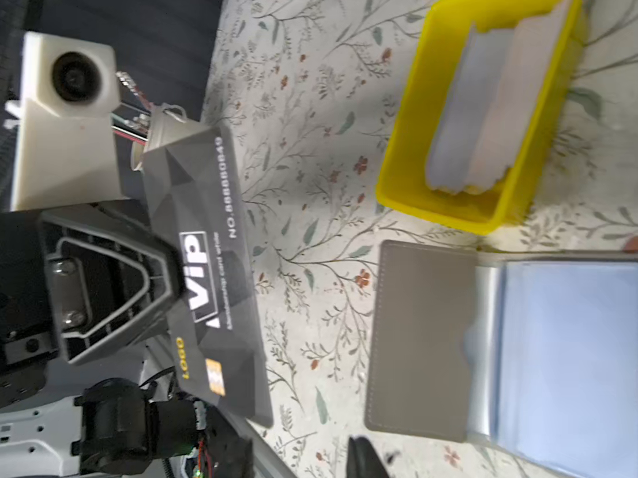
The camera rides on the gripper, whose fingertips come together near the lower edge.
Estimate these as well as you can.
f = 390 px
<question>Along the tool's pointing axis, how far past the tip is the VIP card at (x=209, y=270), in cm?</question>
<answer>Approximately 4.4 centimeters</answer>
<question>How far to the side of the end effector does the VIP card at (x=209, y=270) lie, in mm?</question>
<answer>28 millimeters to the left</answer>
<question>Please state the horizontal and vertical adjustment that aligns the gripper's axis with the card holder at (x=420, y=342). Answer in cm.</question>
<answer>7.2 centimeters to the right, 6.7 centimeters down</answer>
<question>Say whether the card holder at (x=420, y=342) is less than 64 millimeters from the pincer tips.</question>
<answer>No</answer>
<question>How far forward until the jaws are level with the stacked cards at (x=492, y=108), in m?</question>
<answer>Approximately 0.153 meters</answer>
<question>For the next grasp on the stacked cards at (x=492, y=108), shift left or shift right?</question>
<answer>Right</answer>
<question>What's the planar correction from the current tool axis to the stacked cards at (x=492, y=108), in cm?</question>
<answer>10.5 centimeters to the right, 5.1 centimeters up</answer>
